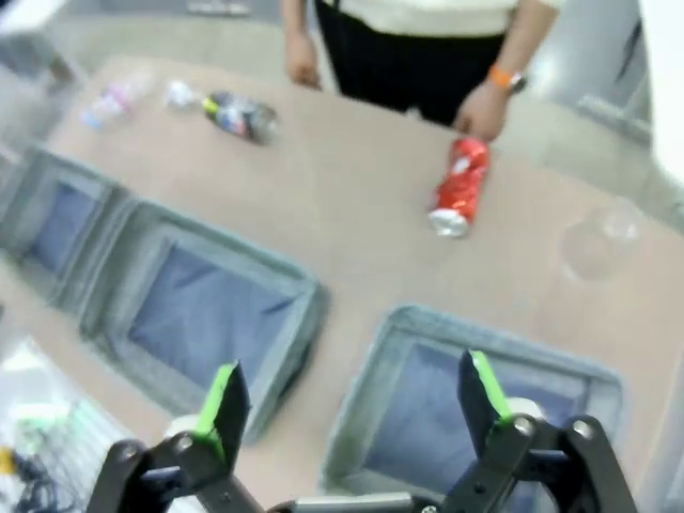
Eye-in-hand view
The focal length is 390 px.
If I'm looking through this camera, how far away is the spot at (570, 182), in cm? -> 48.7 centimetres
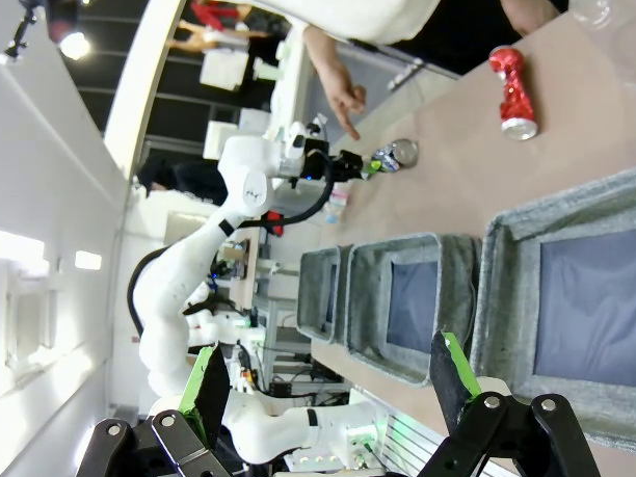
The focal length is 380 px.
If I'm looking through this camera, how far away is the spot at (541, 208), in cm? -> 34.5 centimetres
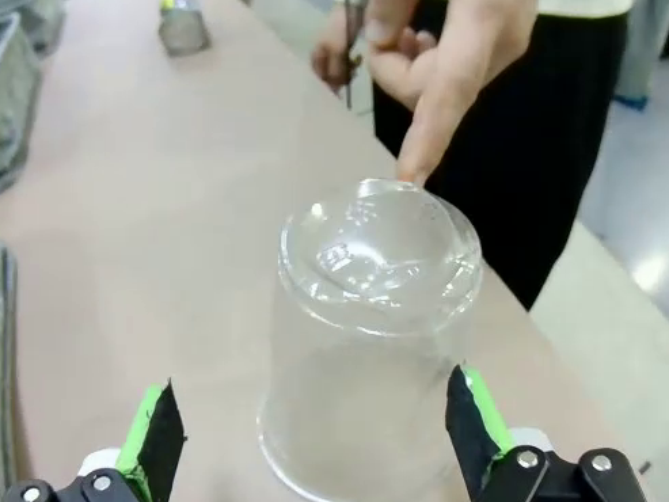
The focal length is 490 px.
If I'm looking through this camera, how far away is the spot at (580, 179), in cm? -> 49.5 centimetres
